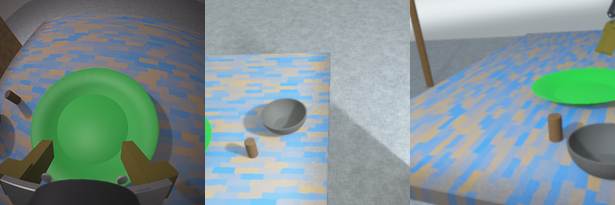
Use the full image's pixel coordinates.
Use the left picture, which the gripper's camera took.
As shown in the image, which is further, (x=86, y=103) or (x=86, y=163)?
(x=86, y=103)

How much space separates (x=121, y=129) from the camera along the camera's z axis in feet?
0.668

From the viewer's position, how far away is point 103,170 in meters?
0.174

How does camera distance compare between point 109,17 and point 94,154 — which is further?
point 109,17

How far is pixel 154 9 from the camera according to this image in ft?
4.967

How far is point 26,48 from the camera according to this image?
1.146 feet

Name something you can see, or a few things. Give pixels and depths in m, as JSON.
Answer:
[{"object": "plate", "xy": [94, 123], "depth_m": 0.212}, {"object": "cylinder", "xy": [12, 97], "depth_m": 0.226}]

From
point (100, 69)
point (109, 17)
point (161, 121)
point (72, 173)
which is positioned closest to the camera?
point (72, 173)

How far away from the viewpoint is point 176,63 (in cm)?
25.4

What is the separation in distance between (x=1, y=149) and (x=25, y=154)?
3.63 inches

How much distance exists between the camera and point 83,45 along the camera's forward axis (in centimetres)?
30.7

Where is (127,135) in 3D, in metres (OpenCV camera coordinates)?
(0.043, 0.058, 0.198)

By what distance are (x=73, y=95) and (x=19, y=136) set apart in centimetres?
16.3

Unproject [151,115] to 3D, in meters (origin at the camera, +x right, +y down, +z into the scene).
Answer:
(0.083, 0.022, 0.190)

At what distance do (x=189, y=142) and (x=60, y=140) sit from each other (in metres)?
0.252

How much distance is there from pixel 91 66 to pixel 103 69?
0.164 ft

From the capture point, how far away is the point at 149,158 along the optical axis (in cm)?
16.0

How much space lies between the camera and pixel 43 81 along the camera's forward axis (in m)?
0.270
